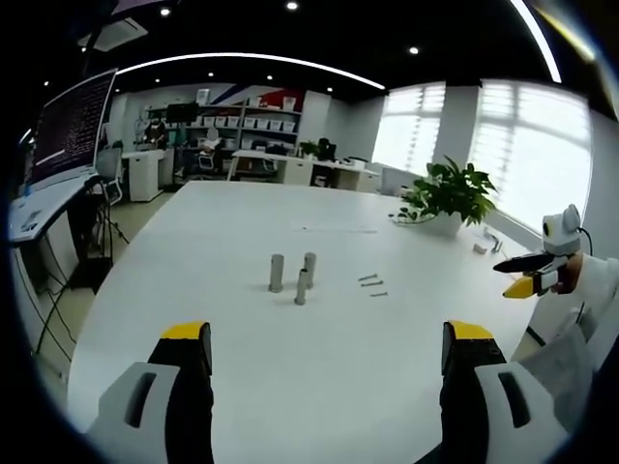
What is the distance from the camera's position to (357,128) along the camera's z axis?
15.720ft

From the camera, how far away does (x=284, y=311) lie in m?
0.29

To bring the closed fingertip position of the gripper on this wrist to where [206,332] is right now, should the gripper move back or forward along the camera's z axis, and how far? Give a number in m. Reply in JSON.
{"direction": "back", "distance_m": 0.028}

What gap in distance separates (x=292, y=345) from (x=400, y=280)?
291 millimetres

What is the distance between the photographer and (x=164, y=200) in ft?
8.43

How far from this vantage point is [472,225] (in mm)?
1241

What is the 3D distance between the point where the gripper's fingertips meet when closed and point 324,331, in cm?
17.7

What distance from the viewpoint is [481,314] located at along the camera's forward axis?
341mm

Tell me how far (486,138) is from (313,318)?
292.8cm

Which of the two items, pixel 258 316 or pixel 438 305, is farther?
pixel 438 305

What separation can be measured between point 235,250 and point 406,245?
0.52 m

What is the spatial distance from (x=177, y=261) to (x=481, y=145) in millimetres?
3062

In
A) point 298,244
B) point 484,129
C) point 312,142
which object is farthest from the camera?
point 312,142

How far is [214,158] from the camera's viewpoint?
12.315 ft

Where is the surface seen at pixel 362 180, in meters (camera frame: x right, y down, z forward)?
(0.650, -0.909, 3.256)

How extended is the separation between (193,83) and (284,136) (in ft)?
10.42

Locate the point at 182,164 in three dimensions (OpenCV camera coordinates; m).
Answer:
(-2.998, -1.503, 3.416)

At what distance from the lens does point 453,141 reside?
2.25m

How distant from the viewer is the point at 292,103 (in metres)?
4.63

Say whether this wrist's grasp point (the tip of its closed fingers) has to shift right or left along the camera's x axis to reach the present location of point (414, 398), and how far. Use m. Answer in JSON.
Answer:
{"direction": "right", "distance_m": 0.112}

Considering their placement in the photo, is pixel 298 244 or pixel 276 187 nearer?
pixel 298 244

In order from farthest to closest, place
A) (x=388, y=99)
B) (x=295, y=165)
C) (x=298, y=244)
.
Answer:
(x=388, y=99), (x=295, y=165), (x=298, y=244)

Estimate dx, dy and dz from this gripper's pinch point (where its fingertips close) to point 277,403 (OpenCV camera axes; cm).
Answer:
(-5.3, 12.2, 4.4)

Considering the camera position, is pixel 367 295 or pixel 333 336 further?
pixel 367 295

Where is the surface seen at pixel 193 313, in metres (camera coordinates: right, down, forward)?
(-0.189, 0.115, 0.240)

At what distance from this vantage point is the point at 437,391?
0.602 ft

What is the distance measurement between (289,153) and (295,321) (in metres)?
3.99
